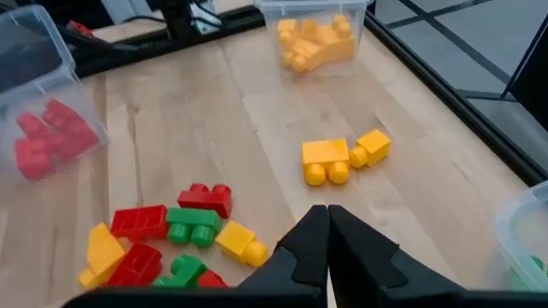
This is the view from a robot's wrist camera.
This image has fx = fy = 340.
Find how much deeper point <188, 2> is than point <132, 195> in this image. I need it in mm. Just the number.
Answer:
183
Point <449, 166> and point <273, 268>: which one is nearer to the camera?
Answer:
point <273, 268>
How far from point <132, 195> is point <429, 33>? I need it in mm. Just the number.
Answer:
2132
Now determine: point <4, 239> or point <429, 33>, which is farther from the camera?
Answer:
point <429, 33>
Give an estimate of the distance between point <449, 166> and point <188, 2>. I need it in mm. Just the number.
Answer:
569
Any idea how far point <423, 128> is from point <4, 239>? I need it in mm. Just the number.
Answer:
617
